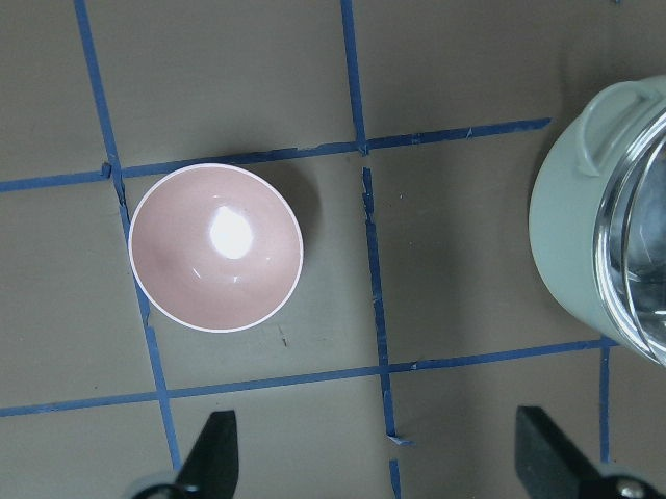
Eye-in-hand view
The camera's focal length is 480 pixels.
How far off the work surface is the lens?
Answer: 47.3 cm
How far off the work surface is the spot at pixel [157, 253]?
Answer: 4.3 cm
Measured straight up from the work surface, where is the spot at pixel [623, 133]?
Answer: 11.6 cm
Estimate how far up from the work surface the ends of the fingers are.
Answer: 32.9 cm
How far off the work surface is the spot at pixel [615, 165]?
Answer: 12.5 cm
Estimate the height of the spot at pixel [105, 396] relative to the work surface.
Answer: 0.0 cm
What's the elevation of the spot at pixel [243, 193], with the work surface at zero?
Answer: 2.1 cm
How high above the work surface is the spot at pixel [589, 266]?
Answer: 12.2 cm
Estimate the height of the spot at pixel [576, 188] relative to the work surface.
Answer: 9.1 cm
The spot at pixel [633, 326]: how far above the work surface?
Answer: 13.4 cm
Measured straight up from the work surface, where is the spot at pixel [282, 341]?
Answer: 0.0 cm
